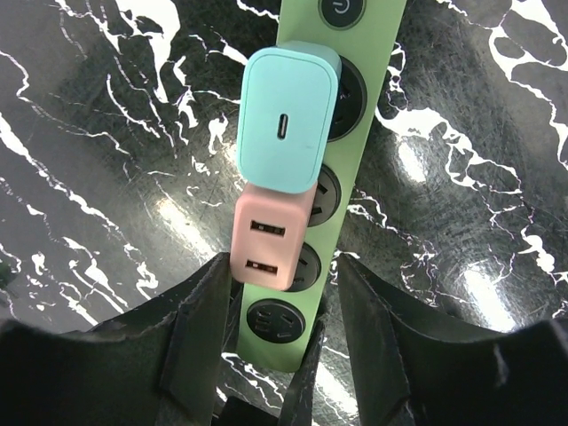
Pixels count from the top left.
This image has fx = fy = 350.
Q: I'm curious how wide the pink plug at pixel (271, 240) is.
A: A grasp on the pink plug at pixel (271, 240) requires a jaw opening of about 0.027 meters.
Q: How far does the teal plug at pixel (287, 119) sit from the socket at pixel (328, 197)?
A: The distance of the socket from the teal plug at pixel (287, 119) is about 0.060 meters.
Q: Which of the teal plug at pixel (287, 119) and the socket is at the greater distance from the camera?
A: Of the teal plug at pixel (287, 119) and the socket, the one sitting further away is the socket.
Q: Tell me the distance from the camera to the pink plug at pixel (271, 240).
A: The range from the camera to the pink plug at pixel (271, 240) is 0.130 meters.
